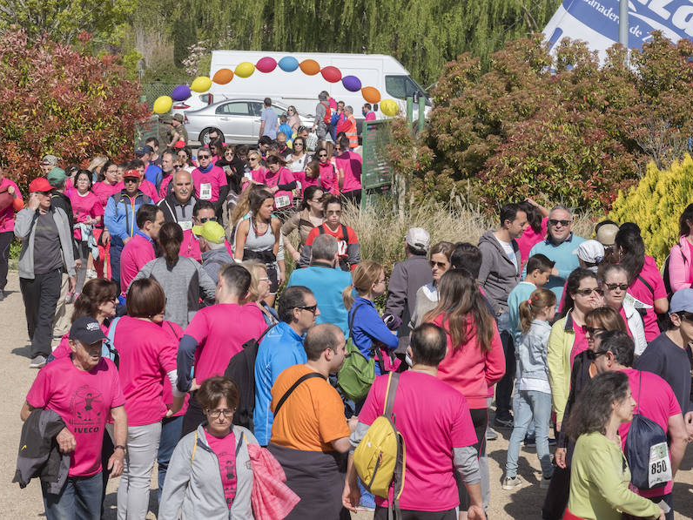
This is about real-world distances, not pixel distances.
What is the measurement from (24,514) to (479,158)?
9.19m

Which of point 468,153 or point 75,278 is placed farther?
point 468,153

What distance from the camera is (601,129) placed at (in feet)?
43.4

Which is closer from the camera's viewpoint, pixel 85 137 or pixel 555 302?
pixel 555 302

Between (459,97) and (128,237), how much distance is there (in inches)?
262

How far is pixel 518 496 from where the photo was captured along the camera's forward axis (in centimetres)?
699

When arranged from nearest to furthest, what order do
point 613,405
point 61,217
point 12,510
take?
point 613,405 < point 12,510 < point 61,217

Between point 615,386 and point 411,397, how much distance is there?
3.32 feet

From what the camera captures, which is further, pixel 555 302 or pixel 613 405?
pixel 555 302

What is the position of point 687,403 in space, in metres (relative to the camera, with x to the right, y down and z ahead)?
(2.15, 0.90, 5.72)

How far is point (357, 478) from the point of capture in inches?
185

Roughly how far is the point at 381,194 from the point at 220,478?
10834 mm

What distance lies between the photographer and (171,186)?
1183cm

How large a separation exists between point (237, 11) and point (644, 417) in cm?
3333

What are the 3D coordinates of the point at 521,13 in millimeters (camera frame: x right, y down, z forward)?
(6611, -9332, 34376)

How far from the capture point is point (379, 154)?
15.5m

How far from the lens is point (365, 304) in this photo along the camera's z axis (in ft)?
21.0

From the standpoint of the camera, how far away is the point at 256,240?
30.9 feet

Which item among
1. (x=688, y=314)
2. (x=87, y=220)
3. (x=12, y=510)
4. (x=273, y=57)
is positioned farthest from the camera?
(x=273, y=57)

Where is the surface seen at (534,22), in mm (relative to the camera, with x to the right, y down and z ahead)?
(7197, -9076, 34660)

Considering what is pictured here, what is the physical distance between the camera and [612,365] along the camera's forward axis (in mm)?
4960

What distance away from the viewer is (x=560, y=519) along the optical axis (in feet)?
20.0

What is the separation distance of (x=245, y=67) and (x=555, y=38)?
10.4 m
